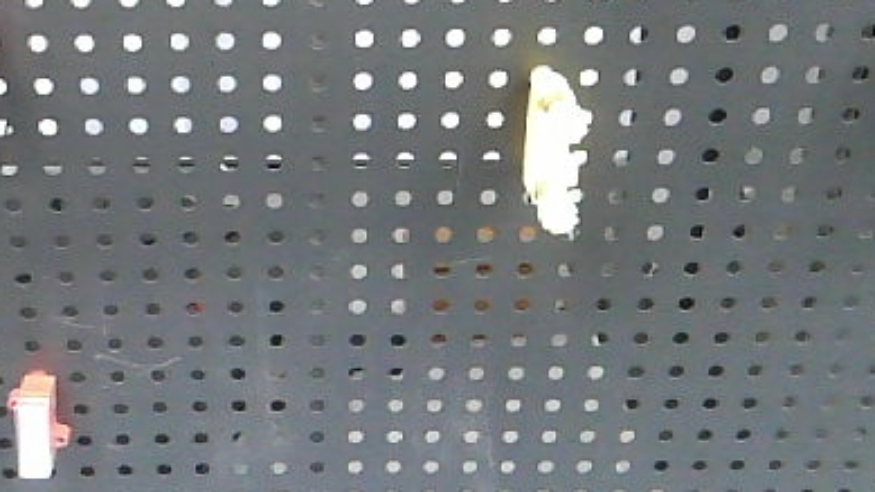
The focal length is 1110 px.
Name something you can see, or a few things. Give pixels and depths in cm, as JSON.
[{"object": "black perforated pegboard panel", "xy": [759, 410], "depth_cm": 45.1}]
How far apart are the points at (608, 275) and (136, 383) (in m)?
0.190
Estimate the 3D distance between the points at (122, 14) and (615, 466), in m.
0.275
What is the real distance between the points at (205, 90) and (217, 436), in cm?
15.2
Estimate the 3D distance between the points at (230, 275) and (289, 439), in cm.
8.2
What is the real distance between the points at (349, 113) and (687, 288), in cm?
15.1
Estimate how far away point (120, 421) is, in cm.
44.9
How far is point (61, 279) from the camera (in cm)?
41.7
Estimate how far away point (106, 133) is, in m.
0.391
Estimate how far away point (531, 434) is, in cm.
45.3
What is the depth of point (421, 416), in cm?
45.0
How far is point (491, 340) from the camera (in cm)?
43.2
